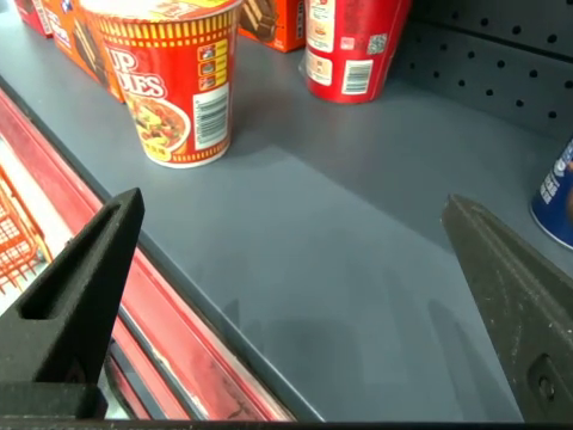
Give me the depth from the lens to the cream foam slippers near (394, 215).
The camera can't see the cream foam slippers from here.
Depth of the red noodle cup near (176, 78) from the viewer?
It's about 19.7 cm away.
